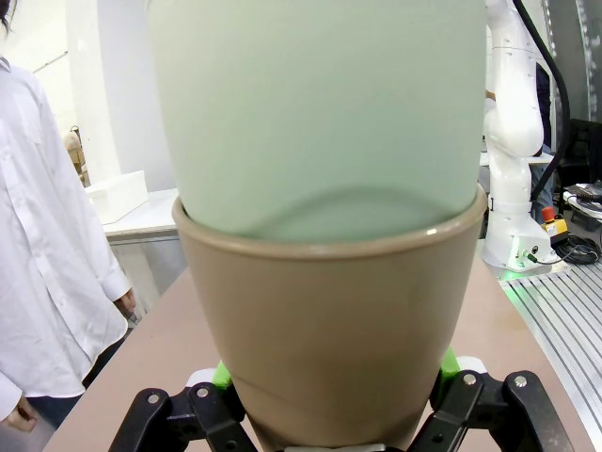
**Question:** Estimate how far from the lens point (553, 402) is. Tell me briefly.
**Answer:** The depth of point (553, 402) is 25.7 centimeters.

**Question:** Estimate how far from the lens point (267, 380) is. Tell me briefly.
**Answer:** The depth of point (267, 380) is 7.6 centimeters.

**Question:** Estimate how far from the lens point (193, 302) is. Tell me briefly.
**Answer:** The depth of point (193, 302) is 57.4 centimeters.

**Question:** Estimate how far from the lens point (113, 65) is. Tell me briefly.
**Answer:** The depth of point (113, 65) is 157.2 centimeters.

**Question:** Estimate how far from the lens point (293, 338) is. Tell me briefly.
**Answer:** The depth of point (293, 338) is 6.6 centimeters.

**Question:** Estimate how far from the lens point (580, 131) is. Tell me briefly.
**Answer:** The depth of point (580, 131) is 209.7 centimeters.

